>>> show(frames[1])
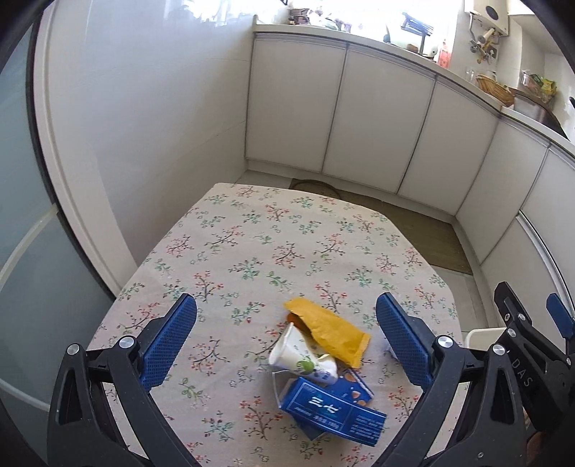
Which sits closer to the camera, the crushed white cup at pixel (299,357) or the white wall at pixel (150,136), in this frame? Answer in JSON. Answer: {"estimate": "crushed white cup"}
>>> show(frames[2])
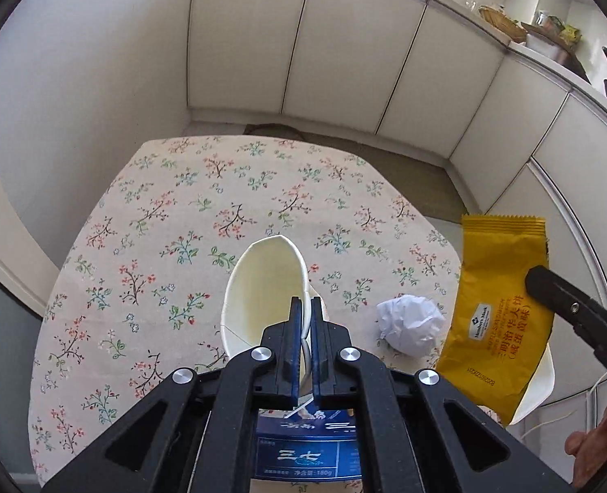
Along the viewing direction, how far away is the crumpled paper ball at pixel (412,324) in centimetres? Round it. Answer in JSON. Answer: {"estimate_cm": 23}
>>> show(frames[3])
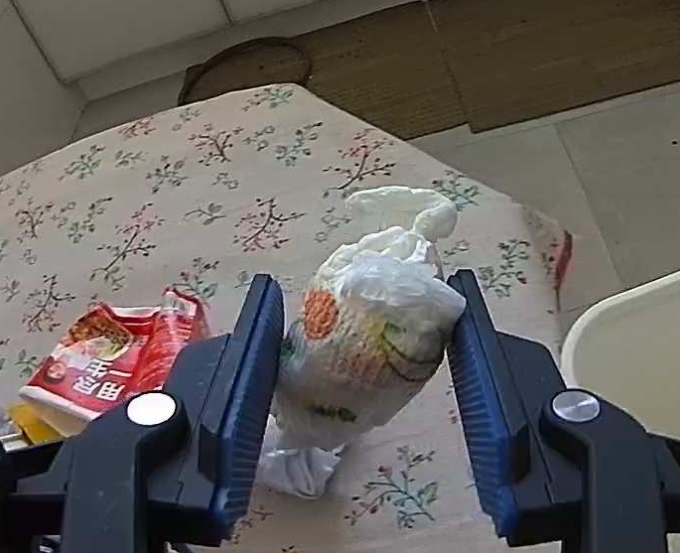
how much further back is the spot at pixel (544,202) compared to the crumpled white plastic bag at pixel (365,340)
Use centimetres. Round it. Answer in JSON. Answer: {"estimate_cm": 62}
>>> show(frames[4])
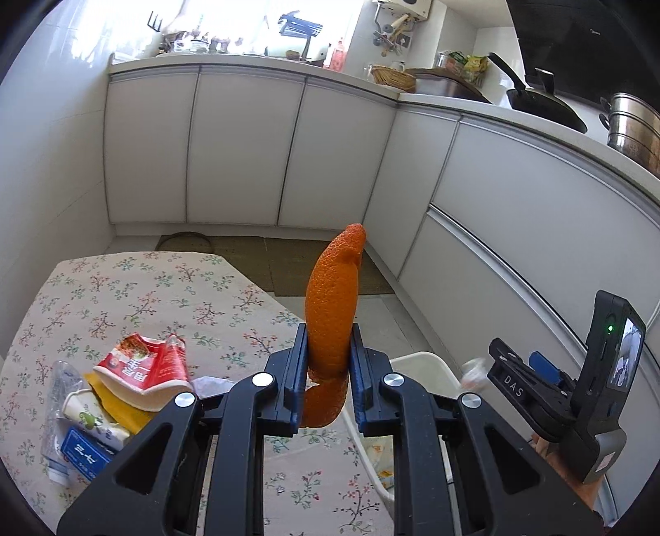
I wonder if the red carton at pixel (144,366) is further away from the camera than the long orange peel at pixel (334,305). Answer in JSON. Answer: {"estimate": true}
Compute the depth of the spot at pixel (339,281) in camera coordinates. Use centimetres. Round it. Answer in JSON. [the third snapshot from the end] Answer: {"estimate_cm": 31}
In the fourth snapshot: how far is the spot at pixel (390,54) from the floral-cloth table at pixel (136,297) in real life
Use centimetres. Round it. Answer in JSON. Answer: {"estimate_cm": 178}
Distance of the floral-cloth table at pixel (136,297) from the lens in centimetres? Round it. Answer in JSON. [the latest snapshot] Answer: {"estimate_cm": 36}
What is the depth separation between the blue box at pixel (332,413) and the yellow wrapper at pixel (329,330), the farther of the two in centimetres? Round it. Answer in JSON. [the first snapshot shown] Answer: {"estimate_cm": 11}
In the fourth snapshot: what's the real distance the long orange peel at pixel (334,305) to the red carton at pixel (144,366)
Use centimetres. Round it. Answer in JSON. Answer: {"estimate_cm": 29}
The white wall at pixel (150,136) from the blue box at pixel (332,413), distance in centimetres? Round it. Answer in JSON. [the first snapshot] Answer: {"estimate_cm": 62}
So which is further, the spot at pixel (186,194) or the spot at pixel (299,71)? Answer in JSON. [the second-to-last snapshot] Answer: {"estimate": "spot at pixel (299,71)"}
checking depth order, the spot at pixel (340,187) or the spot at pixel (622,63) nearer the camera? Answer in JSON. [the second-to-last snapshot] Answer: {"estimate": "spot at pixel (340,187)"}
